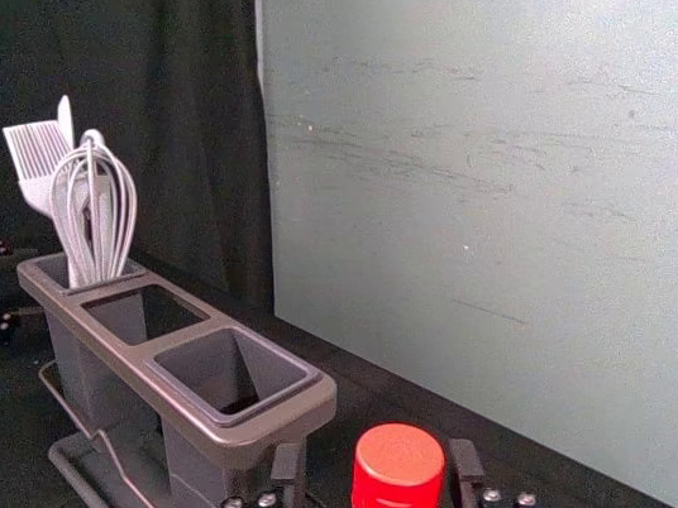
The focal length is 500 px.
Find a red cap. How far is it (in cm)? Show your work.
Pixel: (399, 465)
Edges: (353, 475), (440, 483)
Span in pixels = √((440 − 353)² + (483 − 475)²) = 87 px
Real span ≈ 2.8 cm
Distance from the camera = focal length × real span / span in pixels = 500 × 2.8 / 87 = 16.1 cm
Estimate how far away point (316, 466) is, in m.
0.396
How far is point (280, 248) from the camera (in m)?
1.043
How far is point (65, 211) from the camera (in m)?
0.292
